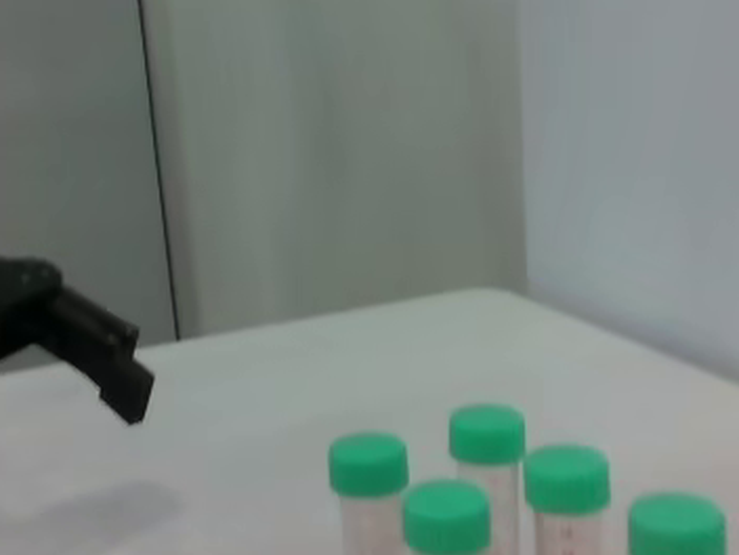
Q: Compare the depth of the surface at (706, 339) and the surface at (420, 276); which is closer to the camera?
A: surface at (706, 339)
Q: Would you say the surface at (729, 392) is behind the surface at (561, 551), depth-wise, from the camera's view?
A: Yes.
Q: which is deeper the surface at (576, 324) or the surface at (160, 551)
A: surface at (576, 324)
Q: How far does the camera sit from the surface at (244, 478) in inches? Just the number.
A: 25.1
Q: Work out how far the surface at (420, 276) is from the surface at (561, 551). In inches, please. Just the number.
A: 33.5
